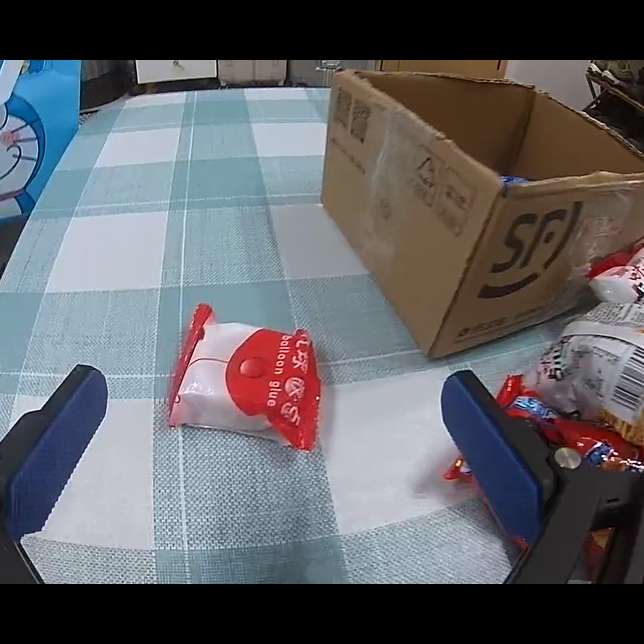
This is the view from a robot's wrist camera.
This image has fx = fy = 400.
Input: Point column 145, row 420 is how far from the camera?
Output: Roughly 18.1 centimetres
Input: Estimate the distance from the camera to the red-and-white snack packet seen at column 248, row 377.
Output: Roughly 17.6 centimetres
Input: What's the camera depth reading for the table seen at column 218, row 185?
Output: Roughly 31.4 centimetres
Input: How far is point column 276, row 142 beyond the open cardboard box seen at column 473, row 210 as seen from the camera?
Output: Roughly 22.0 centimetres
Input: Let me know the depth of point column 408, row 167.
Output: Roughly 18.7 centimetres
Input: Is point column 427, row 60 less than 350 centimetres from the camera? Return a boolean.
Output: True
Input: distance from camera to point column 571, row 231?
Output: Roughly 17.4 centimetres
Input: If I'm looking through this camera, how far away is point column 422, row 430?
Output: Roughly 19.9 centimetres
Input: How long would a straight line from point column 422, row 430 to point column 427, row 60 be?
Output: Roughly 259.8 centimetres
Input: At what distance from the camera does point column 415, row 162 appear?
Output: Roughly 18.0 centimetres
